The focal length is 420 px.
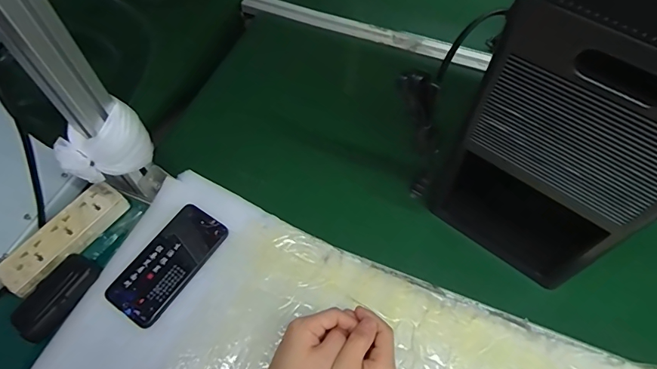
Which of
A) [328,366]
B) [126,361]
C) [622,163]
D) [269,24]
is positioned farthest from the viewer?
[269,24]

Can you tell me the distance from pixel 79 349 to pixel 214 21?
0.602 metres

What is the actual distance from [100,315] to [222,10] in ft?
1.951

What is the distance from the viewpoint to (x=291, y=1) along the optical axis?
0.874 metres

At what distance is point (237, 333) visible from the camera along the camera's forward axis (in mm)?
510

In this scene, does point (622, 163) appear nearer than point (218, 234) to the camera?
Yes

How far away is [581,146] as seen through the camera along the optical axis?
1.255 ft

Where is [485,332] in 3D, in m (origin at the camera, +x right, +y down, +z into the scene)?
(0.185, 0.175, 0.503)

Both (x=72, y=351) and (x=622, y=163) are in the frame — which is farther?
(x=72, y=351)

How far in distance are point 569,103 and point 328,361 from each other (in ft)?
1.066

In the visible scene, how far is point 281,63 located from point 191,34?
0.181m

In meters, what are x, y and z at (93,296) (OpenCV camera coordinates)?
(-0.298, 0.141, 0.530)

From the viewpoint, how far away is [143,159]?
52.7cm

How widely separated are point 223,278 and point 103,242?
0.654 ft

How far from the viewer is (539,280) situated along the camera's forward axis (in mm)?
537

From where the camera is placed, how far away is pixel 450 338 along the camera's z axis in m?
0.501

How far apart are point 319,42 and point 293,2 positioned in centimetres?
17.0

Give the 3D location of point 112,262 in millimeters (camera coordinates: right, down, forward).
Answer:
(-284, 103, 551)

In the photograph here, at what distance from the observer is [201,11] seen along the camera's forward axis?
804 mm

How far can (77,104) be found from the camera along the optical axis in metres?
0.461

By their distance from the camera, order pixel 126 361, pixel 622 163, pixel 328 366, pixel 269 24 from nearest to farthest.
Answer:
pixel 622 163, pixel 328 366, pixel 126 361, pixel 269 24

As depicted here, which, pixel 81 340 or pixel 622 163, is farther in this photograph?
pixel 81 340

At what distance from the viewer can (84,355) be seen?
1.635 ft
